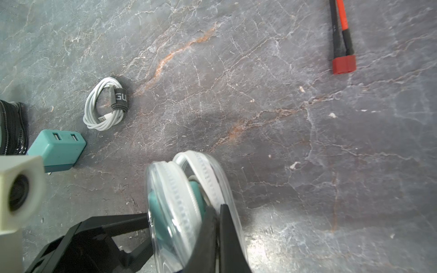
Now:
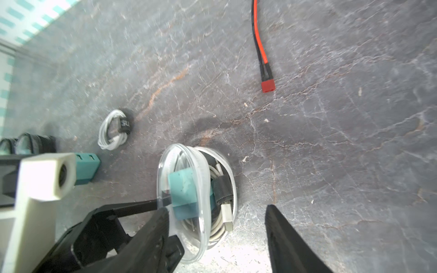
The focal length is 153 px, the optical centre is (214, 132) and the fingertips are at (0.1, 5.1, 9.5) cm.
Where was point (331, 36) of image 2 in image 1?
out of view
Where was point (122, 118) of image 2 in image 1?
[117, 89]
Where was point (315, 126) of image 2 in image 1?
[411, 131]
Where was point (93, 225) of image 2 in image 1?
[75, 251]
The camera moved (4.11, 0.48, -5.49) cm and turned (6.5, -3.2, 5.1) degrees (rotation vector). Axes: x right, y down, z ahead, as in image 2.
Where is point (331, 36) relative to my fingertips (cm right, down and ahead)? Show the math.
In image 1: out of view, so can't triangulate
Depth ≈ 15.8 cm
Right of the camera ≈ 12.1 cm
Down from the camera ≈ -9.2 cm
From the fingertips = (right, down, depth) − fingertips = (12.1, -9.2, 15.8) − (0.1, 5.1, 9.5) = (12.0, -14.3, 6.3) cm
If I closed now, would that point be between the fingertips? no
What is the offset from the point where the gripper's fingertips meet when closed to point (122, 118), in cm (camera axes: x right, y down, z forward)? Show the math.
In image 1: (117, 89)
Lens distortion: small
Without the rotation = (117, 89) rotated by (-6.5, 3.2, -5.1) degrees = (128, 116)
Parallax in x = 128 − 122 = 6 px, too small to triangulate
Depth ≈ 24.2 cm
Right of the camera ≈ -14.7 cm
Down from the camera ≈ -2.0 cm
From the fingertips = (right, down, depth) − fingertips = (-14.7, -2.0, 24.2) − (0.1, 5.1, 9.5) = (-14.8, -7.1, 14.7) cm
If I closed now, would that point be between the fingertips? no
